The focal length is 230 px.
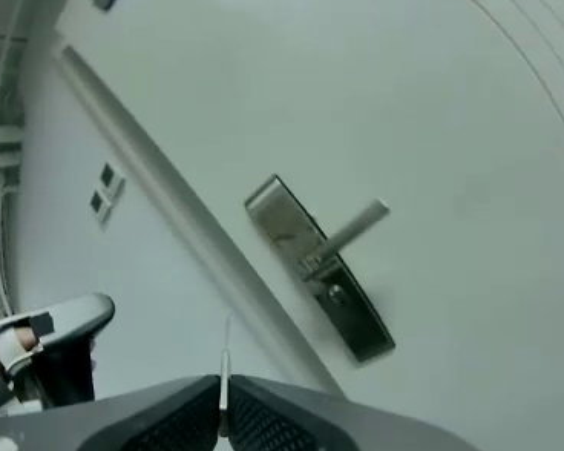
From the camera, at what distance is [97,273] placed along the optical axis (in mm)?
644

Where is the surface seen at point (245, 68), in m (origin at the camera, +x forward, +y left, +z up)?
(0.342, 0.046, 0.253)

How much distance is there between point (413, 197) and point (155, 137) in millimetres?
446

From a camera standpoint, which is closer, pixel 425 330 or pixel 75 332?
pixel 75 332

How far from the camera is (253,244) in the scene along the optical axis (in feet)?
1.255

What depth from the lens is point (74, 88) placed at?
498mm

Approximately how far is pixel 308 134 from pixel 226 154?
5.30 inches

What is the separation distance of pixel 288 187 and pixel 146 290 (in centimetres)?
52.6

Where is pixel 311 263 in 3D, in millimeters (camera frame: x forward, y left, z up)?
(359, -47, -57)

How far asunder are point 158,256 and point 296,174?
0.418 meters

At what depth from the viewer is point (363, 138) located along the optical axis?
32.6cm

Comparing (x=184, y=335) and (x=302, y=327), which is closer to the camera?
(x=302, y=327)

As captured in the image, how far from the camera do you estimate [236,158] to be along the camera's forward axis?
14.60 inches

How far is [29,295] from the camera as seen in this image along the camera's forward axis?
0.964 m

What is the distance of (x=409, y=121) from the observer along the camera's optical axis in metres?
0.308

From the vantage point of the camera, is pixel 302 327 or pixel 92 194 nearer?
pixel 302 327

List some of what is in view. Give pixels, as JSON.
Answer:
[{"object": "key", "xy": [226, 365]}]

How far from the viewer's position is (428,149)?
30.7 centimetres
